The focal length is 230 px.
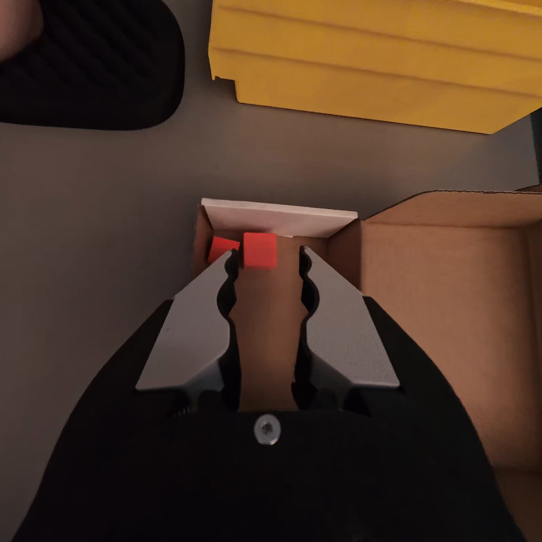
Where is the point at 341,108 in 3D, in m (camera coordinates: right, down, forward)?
(0.065, -0.150, 0.209)

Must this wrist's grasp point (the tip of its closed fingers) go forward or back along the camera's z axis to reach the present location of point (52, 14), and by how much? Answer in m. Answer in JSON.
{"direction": "forward", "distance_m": 0.026}

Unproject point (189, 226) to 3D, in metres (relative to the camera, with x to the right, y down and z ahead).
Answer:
(-0.069, -0.038, 0.193)

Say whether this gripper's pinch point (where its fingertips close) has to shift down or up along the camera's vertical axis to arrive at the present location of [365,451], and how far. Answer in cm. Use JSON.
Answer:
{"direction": "down", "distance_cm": 5.0}

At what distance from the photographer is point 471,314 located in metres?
0.141

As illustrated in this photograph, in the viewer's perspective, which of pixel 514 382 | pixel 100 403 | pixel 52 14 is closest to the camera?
pixel 100 403

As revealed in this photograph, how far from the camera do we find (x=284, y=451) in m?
0.047

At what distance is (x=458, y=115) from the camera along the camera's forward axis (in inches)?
8.38

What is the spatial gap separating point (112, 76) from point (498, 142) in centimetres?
37.1

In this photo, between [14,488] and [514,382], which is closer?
[514,382]

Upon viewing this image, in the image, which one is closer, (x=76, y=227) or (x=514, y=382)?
(x=514, y=382)

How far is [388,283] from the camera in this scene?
14.6 centimetres

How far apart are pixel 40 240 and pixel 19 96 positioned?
0.354ft

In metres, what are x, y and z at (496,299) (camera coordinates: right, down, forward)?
(0.140, 0.018, 0.141)

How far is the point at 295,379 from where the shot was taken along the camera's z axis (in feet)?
0.610

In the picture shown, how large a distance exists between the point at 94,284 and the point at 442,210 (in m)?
0.244

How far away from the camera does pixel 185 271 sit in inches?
7.42

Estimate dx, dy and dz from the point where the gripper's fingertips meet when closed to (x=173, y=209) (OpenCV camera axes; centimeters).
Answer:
(-8.1, -3.9, 4.0)

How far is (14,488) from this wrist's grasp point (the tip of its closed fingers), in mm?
240

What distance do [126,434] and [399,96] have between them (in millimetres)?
273

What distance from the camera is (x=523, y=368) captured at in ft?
0.444

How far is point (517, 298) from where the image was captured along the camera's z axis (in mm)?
140

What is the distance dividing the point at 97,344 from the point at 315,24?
26.4 centimetres

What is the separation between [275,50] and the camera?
6.16 inches

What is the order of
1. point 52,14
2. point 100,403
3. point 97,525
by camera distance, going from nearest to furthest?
point 97,525 < point 100,403 < point 52,14

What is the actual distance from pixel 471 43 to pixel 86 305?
324 mm
